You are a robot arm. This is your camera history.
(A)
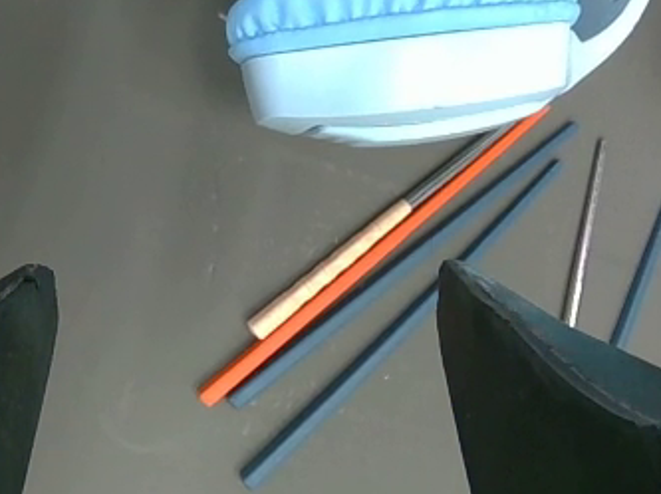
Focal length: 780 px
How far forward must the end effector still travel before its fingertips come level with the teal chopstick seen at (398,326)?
~0.078 meters

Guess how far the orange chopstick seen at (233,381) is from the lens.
~0.295 meters

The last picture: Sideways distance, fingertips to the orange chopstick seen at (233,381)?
Left 0.004 meters

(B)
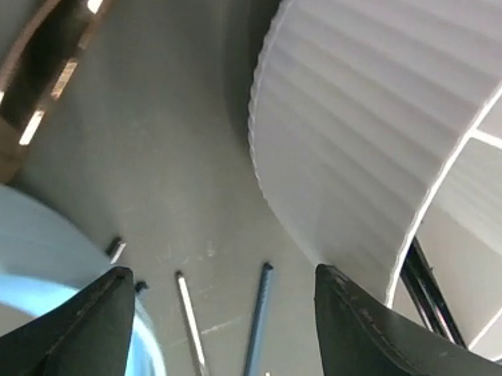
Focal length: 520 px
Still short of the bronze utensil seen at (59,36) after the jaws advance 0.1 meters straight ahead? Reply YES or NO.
NO

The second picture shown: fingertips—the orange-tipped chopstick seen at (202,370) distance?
~0.144 meters

